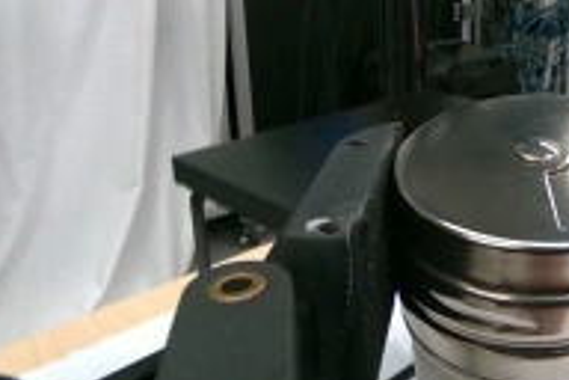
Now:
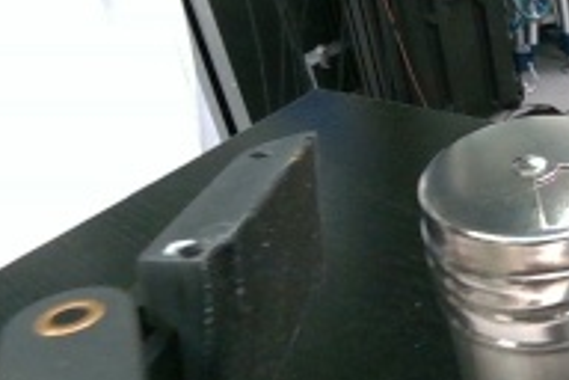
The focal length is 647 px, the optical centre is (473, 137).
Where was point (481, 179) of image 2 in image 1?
moved
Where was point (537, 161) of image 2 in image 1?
moved
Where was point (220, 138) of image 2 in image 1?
hidden
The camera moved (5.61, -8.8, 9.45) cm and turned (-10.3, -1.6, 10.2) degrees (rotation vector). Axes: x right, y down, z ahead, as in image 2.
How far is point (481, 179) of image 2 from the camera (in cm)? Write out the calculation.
In image 1: it moved, so can't triangulate
Depth by eye ≈ 11.6 cm
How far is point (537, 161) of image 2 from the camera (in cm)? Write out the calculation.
In image 1: it moved, so can't triangulate
Depth by eye ≈ 11.8 cm
